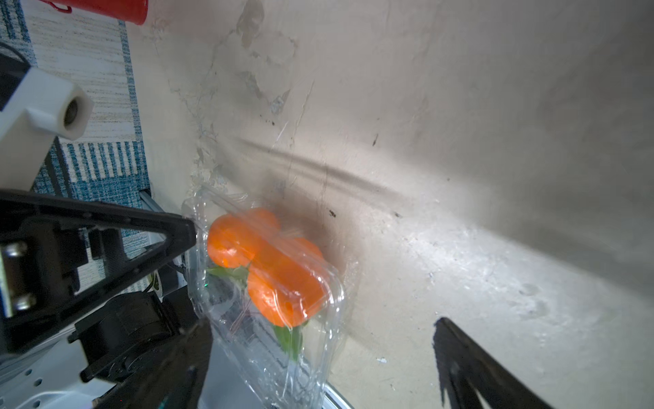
Left or right of the claw is the fruit @ (287, 293)?

Left

Tell me whether the jaws would still fall short of the fruit @ (287, 293) once pushed 10 centimetres along their axis. (yes/no)

No

